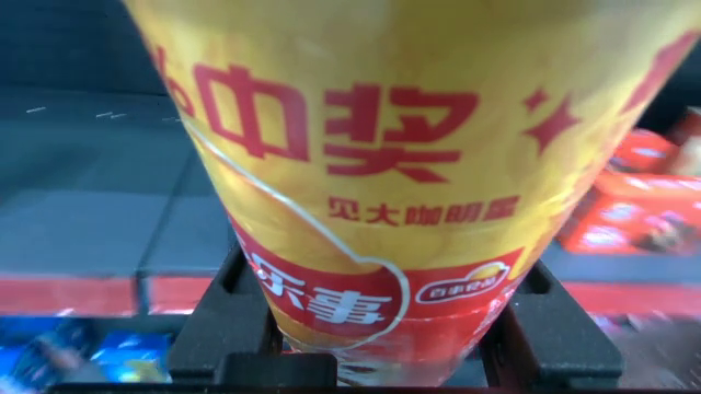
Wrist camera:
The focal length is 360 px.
**When you look at this photo, can you tell me which of the two, the spot at pixel x=151, y=215 or the spot at pixel x=78, y=269, is positioned farther away from the camera that took it?
A) the spot at pixel x=151, y=215
B) the spot at pixel x=78, y=269**
A) the spot at pixel x=151, y=215

**Looking at this photo, is the spot at pixel x=66, y=195 or the spot at pixel x=135, y=135 farther from where the picture was taken?
A) the spot at pixel x=66, y=195
B) the spot at pixel x=135, y=135**
B) the spot at pixel x=135, y=135

**Compute the depth of the spot at pixel x=57, y=68 in camera coordinates.
A) 85.9 cm
B) 57.8 cm**
B) 57.8 cm

**Can you tell how far the spot at pixel x=58, y=99 is from the camera?
A) 33.4 cm
B) 60.2 cm**
B) 60.2 cm

**The spot at pixel x=25, y=69 — depth?
A) 27.7 cm
B) 57.7 cm
C) 40.0 cm**
B) 57.7 cm

